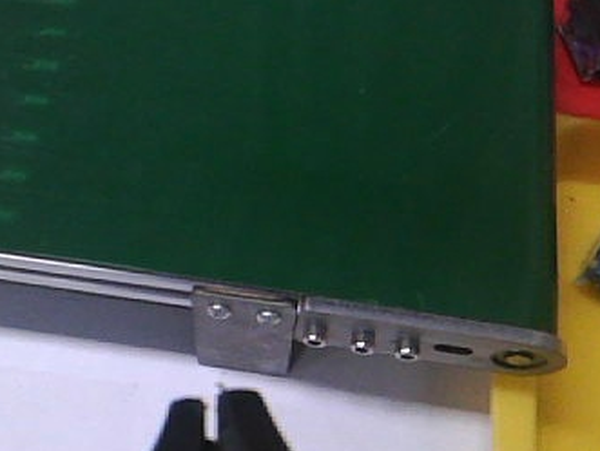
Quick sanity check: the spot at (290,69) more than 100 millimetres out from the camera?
Yes
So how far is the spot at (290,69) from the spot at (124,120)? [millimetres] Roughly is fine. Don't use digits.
Sixty millimetres
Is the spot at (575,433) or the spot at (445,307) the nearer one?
The spot at (445,307)
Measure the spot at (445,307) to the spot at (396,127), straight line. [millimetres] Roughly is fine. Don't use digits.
Sixty-four millimetres
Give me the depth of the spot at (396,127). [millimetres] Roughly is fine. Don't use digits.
Three hundred three millimetres
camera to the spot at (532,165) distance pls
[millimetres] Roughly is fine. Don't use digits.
Three hundred millimetres
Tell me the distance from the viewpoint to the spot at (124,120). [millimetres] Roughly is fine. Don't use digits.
Two hundred ninety-six millimetres
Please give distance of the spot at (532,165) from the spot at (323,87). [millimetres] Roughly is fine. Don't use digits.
Seventy-three millimetres
